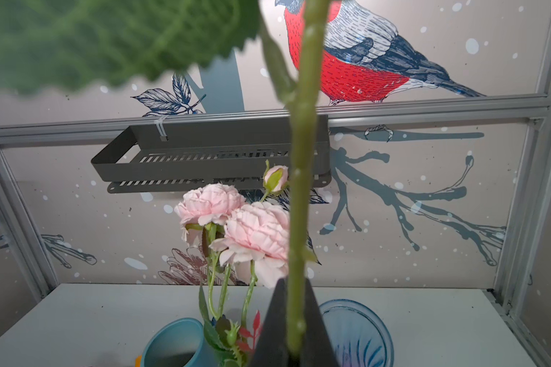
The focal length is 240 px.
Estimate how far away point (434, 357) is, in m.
0.456
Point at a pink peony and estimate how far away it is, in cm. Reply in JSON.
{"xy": [257, 228], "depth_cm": 17.5}
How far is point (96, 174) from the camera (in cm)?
60.4
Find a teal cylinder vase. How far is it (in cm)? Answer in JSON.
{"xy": [177, 350], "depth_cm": 31.3}
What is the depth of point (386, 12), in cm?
45.2
